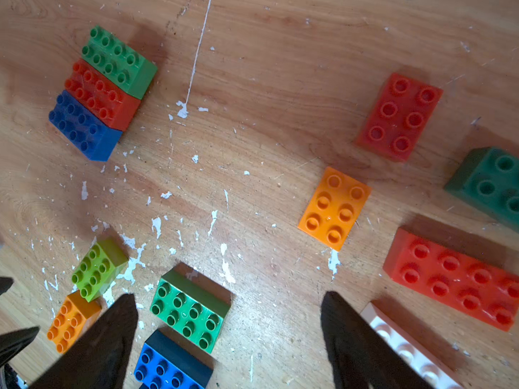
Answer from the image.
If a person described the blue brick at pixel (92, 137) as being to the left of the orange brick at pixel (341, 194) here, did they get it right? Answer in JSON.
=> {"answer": "yes"}
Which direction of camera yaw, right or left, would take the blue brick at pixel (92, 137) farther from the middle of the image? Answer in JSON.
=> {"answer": "right"}
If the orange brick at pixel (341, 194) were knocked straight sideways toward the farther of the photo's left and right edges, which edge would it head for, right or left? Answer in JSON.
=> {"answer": "left"}
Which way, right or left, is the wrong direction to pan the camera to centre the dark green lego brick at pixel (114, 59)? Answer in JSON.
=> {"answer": "right"}
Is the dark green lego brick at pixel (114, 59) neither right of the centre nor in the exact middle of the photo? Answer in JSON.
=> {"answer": "yes"}
